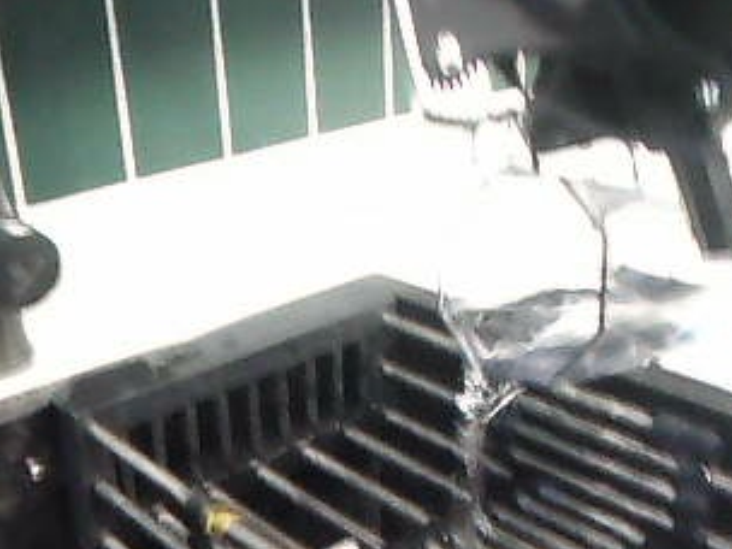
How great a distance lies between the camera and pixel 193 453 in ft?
1.848

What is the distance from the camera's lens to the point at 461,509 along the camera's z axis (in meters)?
0.552

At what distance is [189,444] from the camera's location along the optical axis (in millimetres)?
559

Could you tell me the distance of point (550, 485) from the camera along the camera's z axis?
1.828 feet

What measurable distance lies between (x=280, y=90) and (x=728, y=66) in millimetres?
452

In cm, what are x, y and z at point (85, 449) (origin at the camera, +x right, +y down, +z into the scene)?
(-13.3, 8.3, 51.5)

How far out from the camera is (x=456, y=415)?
60.1cm

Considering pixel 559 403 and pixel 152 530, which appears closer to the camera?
pixel 152 530

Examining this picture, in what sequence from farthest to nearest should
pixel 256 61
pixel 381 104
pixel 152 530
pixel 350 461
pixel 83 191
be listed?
pixel 381 104
pixel 256 61
pixel 83 191
pixel 350 461
pixel 152 530

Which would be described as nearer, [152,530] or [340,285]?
[152,530]

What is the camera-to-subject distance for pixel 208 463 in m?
0.571

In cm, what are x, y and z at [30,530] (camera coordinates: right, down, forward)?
(-16.4, 12.6, 53.0)

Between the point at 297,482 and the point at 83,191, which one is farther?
the point at 83,191

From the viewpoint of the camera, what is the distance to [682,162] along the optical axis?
35.9 cm

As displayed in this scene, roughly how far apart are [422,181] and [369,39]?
124 mm

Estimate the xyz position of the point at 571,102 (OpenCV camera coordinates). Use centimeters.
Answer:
(6.7, -5.6, 36.1)

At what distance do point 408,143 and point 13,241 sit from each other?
1.354 ft

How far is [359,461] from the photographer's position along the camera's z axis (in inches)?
24.15

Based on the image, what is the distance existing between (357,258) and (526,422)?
0.659ft

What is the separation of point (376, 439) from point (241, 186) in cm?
21.8

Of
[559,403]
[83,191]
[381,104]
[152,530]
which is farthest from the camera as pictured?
[381,104]

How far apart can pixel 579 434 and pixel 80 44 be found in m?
0.368

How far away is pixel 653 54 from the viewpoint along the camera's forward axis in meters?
0.352
